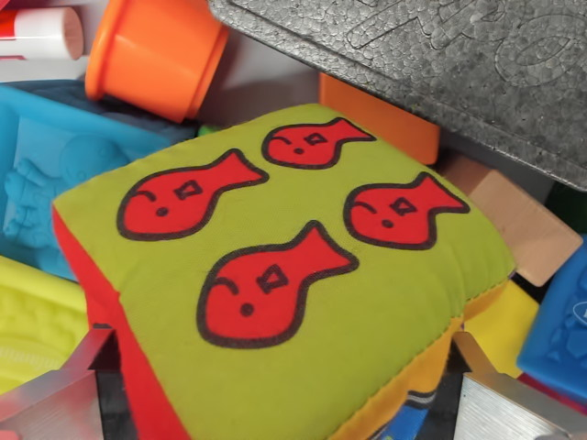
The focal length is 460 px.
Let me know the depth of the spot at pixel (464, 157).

roughly 176 mm

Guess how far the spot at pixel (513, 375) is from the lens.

roughly 172 mm

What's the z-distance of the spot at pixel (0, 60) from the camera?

roughly 184 mm

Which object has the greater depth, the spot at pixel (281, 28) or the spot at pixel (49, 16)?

the spot at pixel (49, 16)

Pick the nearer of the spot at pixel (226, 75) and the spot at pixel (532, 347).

the spot at pixel (532, 347)

